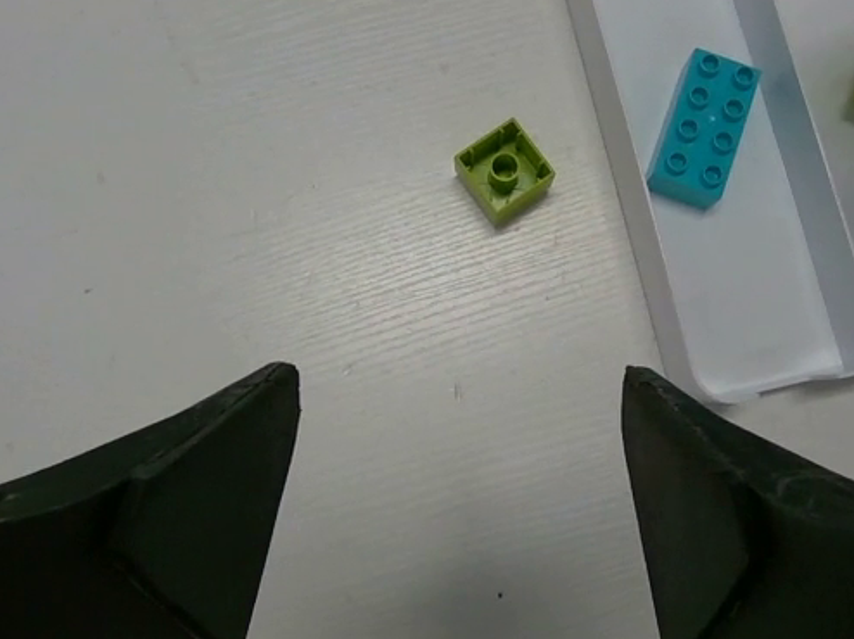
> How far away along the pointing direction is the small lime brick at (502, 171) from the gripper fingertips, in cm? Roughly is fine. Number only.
16
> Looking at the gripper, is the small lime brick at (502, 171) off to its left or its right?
right
